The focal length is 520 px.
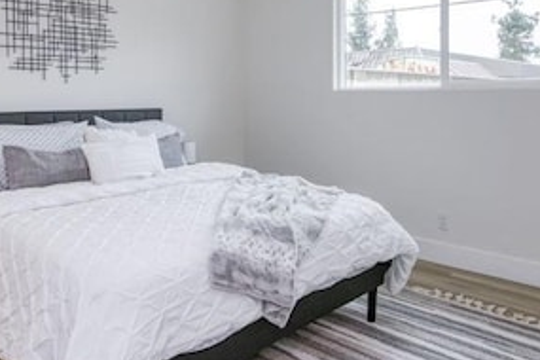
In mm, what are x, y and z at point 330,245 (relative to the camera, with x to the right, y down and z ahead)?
(291, 294, 2575)

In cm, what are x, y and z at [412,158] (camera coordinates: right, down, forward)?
(114, -20, 421)

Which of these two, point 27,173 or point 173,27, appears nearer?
point 27,173

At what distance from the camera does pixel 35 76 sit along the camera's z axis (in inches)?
153

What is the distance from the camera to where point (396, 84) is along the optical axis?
4.29 metres

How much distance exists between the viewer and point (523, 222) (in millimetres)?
3692

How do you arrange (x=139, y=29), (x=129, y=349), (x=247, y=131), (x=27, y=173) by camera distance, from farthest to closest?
(x=247, y=131) > (x=139, y=29) > (x=27, y=173) > (x=129, y=349)

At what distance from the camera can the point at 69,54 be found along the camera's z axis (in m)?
4.04

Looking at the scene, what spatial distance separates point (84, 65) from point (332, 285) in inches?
108

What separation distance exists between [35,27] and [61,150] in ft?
3.60

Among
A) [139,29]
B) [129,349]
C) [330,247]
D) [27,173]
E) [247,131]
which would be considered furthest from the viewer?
[247,131]

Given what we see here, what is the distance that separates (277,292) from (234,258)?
227 millimetres

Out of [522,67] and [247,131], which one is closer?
[522,67]

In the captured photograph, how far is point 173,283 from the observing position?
1.99 m

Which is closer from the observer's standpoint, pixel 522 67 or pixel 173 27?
pixel 522 67

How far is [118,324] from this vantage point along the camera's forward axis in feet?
5.99

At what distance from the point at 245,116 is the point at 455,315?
3024 millimetres

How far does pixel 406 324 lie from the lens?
309cm

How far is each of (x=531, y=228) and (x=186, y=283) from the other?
266 centimetres

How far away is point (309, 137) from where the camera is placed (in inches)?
193

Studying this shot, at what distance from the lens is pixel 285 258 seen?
225 cm

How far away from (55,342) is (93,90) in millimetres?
2680

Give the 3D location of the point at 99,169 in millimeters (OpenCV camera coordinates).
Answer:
(-1069, -85, 3300)
